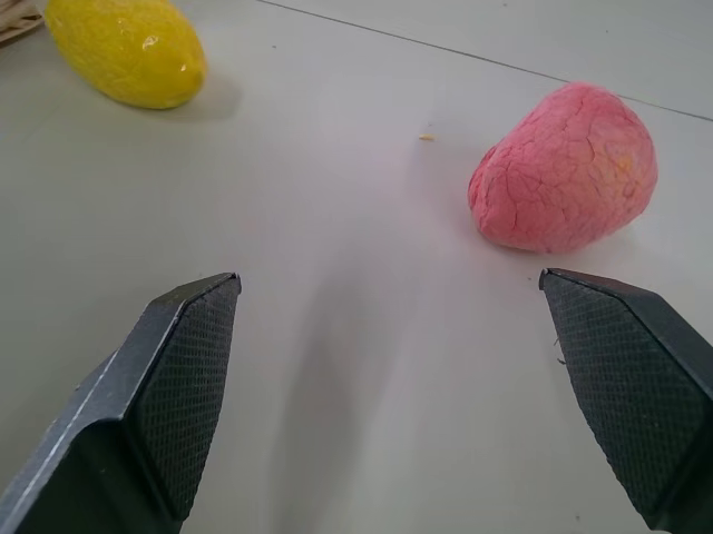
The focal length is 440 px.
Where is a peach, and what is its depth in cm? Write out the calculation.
Location: (566, 169)
Endpoints: (514, 127), (613, 232)
Size in the image = √((613 - 514)² + (232 - 127)²) = 144 px
Real size ≈ 5.5 cm
Distance from the camera = focal length × real size / size in the image = 440 × 5.5 / 144 = 16.8 cm
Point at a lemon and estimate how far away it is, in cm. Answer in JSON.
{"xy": [126, 50], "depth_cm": 18.1}
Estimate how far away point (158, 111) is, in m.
0.208
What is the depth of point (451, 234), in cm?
18.6
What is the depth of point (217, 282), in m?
0.090
